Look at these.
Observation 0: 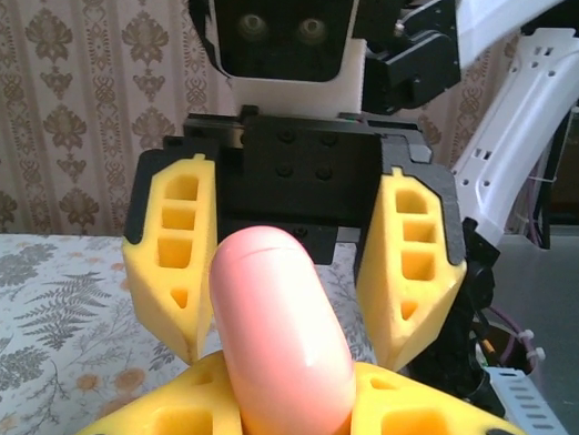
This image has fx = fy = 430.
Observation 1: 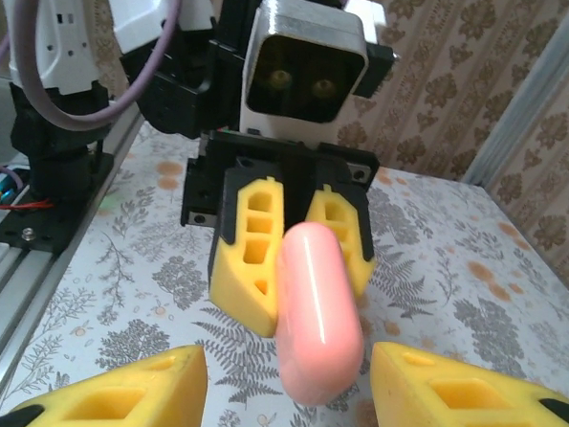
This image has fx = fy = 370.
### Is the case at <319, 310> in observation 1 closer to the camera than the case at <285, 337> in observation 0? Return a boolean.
false

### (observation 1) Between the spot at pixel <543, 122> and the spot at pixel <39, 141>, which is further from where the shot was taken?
the spot at pixel <543, 122>

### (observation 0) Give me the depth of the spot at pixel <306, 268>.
~7.8 cm

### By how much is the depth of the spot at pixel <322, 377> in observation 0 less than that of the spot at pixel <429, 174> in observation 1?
80.7 cm

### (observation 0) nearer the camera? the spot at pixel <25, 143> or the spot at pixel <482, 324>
the spot at pixel <482, 324>

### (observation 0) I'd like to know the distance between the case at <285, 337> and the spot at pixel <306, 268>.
~1.6 cm

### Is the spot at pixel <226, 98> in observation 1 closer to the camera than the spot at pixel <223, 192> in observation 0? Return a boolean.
false

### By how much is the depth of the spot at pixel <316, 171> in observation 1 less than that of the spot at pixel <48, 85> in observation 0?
47.6 cm

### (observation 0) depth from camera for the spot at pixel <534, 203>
~69.0 cm

